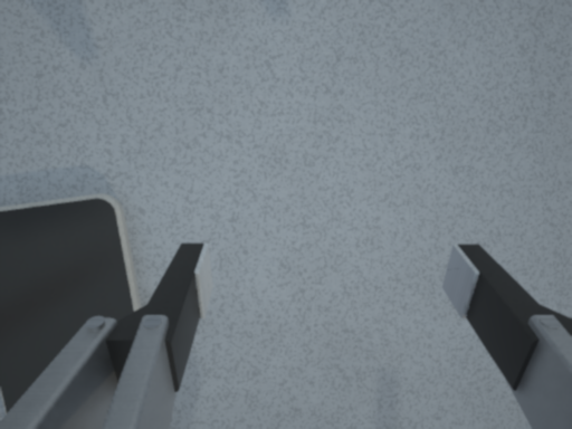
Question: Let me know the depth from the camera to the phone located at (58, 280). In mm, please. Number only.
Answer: 180

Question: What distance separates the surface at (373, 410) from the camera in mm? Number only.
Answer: 218

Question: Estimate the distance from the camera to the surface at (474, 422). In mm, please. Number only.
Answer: 227

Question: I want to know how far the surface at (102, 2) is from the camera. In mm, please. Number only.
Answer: 179

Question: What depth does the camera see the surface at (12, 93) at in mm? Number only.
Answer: 177

